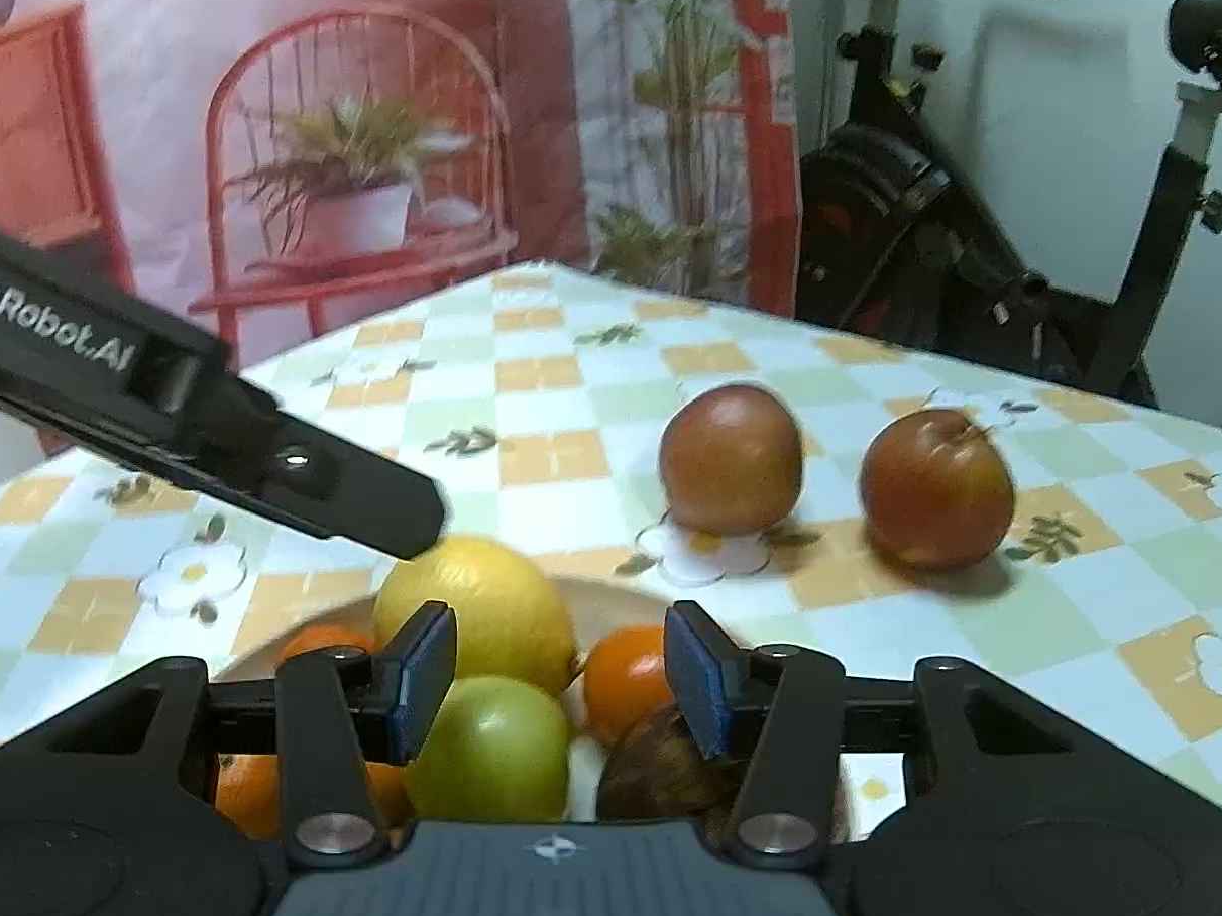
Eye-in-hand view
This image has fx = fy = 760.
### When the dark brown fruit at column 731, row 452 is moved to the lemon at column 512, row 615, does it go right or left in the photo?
Left.

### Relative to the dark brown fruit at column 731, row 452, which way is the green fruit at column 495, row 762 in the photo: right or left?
Left.

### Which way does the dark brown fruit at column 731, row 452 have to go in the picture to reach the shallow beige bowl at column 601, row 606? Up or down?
Down.

